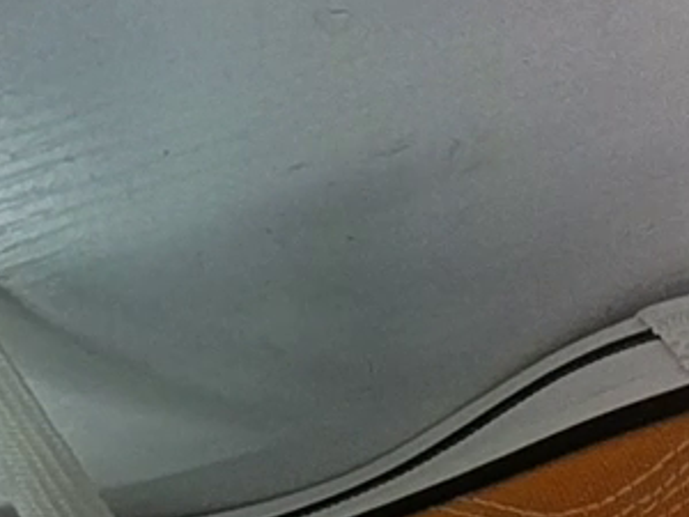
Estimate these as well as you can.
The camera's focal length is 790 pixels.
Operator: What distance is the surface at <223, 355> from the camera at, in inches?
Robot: about 5.1 inches
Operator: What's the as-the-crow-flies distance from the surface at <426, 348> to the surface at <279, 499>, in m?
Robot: about 0.037 metres
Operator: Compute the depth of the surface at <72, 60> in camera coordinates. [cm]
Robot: about 11.2 centimetres
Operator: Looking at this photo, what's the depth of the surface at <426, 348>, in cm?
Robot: about 13.8 centimetres
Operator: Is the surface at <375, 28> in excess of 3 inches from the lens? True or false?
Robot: true
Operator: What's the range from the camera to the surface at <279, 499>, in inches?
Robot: about 5.4 inches
